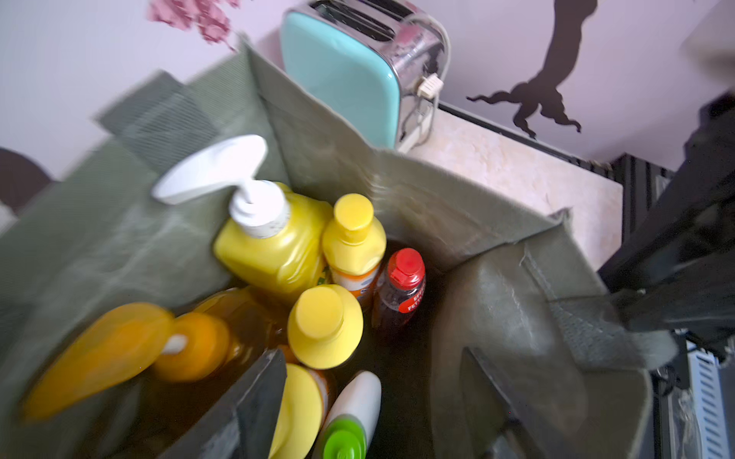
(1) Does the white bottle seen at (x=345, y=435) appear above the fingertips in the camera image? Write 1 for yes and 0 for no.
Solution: 0
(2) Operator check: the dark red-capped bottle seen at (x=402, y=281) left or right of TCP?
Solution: right
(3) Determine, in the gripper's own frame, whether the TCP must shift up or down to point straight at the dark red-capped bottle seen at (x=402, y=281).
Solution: down
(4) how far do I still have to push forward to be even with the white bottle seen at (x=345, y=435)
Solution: approx. 22 millimetres
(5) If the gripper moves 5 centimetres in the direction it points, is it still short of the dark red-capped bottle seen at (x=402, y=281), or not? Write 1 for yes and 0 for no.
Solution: 1
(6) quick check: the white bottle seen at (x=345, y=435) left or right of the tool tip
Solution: left
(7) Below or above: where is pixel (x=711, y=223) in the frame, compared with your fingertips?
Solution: above
